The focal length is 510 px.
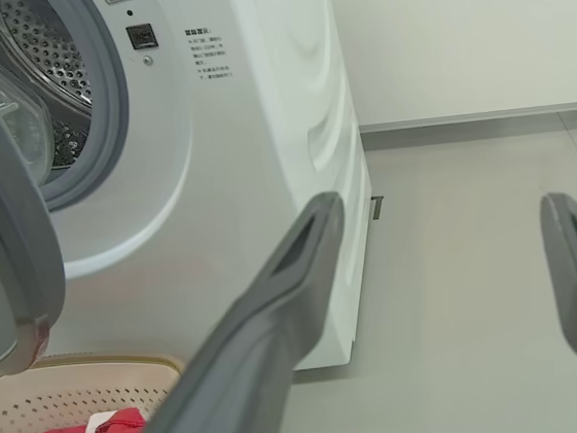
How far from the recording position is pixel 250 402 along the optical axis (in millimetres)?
72

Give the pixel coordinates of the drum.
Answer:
(21, 49)

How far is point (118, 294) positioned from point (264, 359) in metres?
0.592

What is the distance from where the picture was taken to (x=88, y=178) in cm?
57.5

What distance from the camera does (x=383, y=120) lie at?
1.124 meters

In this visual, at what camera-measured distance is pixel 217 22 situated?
17.57 inches

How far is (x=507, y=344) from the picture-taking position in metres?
0.632

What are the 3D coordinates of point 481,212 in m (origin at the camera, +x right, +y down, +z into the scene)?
(0.355, -0.007, 0.896)

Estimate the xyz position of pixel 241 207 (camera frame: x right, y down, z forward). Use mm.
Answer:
(-46, -10, 545)

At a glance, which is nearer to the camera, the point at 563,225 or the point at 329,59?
the point at 563,225

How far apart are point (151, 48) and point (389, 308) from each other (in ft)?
1.578

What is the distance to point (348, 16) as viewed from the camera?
101.1 cm

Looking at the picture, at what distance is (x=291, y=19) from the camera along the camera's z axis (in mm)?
600

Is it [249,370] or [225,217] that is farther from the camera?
[225,217]

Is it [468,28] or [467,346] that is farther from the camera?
[468,28]

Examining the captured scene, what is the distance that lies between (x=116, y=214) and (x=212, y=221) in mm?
105

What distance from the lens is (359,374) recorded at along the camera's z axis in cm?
67.6

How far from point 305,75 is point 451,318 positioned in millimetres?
391
